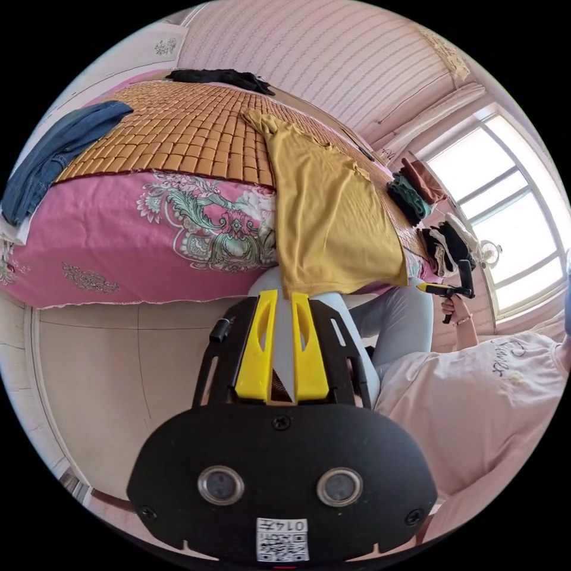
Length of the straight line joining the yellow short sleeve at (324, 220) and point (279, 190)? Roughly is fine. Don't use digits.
eleven centimetres
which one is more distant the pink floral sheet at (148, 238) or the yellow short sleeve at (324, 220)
the yellow short sleeve
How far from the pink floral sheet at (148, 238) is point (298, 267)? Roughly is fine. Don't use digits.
twenty-three centimetres
